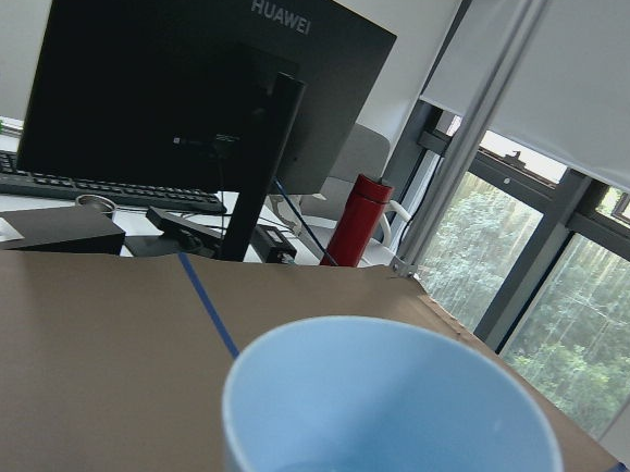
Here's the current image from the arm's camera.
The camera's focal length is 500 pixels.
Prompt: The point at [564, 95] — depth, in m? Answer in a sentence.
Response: Looking through the camera, the point at [564, 95] is about 1.803 metres away.

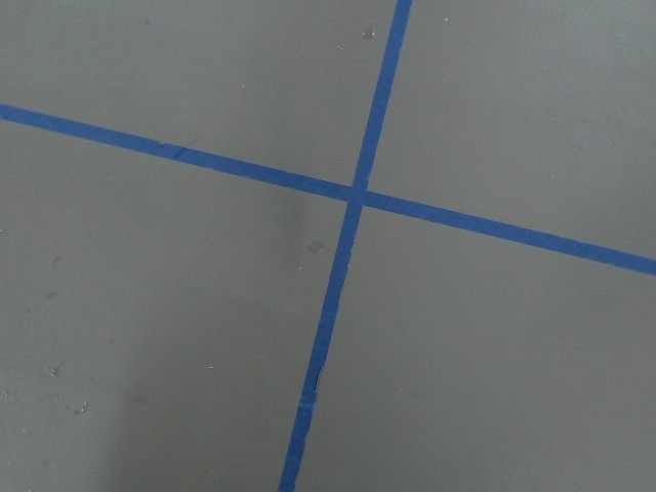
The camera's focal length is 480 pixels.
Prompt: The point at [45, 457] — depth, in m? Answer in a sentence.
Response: Looking through the camera, the point at [45, 457] is about 0.301 metres away.

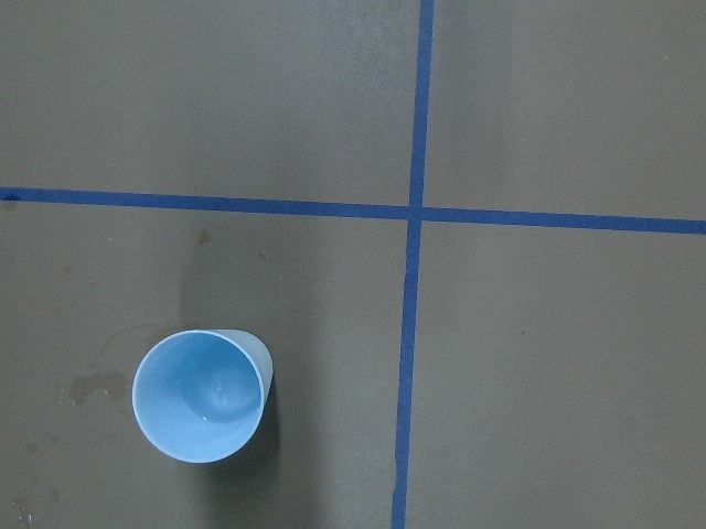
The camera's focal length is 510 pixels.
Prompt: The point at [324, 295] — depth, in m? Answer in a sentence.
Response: Looking through the camera, the point at [324, 295] is about 0.375 metres away.

